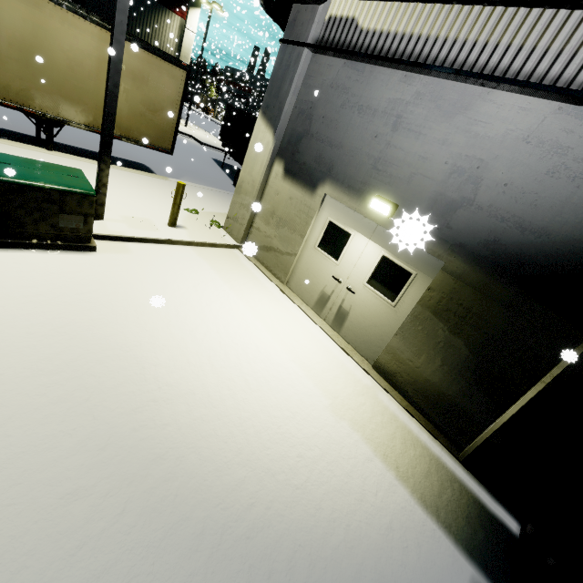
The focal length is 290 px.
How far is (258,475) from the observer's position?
3266 mm

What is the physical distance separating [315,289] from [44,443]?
5.35 m

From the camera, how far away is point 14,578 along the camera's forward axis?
202cm

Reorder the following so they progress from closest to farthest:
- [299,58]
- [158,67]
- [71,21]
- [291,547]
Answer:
1. [291,547]
2. [299,58]
3. [71,21]
4. [158,67]

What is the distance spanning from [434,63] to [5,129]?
41.8ft

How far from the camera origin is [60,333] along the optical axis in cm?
379

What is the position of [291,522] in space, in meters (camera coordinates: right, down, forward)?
(0.00, 2.38, 3.01)

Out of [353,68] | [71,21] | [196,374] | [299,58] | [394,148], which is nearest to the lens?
[196,374]

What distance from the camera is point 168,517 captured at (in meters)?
2.63

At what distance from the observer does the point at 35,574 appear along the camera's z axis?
6.81 ft

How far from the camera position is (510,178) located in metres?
4.26

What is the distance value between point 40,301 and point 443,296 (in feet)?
20.3

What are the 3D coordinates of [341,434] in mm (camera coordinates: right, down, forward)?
(722, 2086, 4238)

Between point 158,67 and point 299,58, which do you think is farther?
point 158,67

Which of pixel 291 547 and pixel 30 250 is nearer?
pixel 291 547

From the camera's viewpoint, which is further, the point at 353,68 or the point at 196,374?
the point at 353,68

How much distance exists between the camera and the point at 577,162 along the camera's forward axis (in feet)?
12.4

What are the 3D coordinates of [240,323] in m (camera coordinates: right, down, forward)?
(-0.97, 0.61, 5.52)

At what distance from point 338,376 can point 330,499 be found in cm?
219

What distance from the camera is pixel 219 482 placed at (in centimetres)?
306

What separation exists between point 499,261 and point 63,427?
590 centimetres

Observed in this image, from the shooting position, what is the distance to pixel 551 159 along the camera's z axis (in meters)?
3.95

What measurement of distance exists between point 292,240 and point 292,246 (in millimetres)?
158
